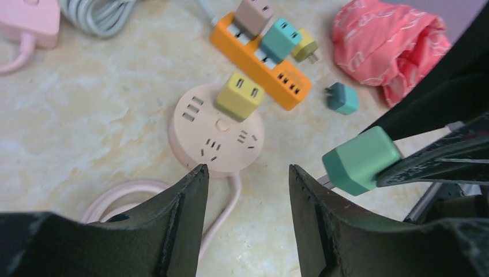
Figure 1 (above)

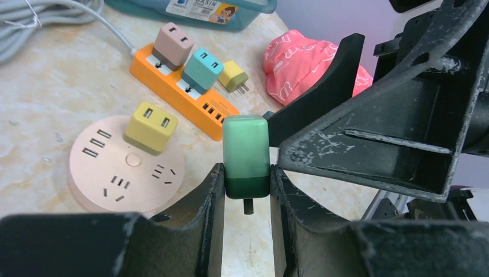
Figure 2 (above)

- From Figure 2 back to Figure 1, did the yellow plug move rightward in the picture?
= yes
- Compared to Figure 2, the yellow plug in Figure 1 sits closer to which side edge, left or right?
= right
